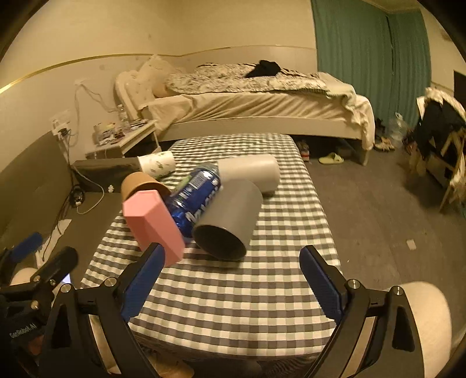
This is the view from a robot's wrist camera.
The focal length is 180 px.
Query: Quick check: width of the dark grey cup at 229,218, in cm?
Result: approximately 6.4 cm
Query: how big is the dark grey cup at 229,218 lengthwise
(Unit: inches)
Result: approximately 4.6 in
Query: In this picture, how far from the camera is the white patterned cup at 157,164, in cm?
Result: approximately 37.2 cm
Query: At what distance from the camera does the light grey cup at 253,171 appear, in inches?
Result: approximately 11.4 in
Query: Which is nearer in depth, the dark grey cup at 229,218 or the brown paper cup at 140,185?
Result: the dark grey cup
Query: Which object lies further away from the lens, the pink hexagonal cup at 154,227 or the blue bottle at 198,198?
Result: the blue bottle
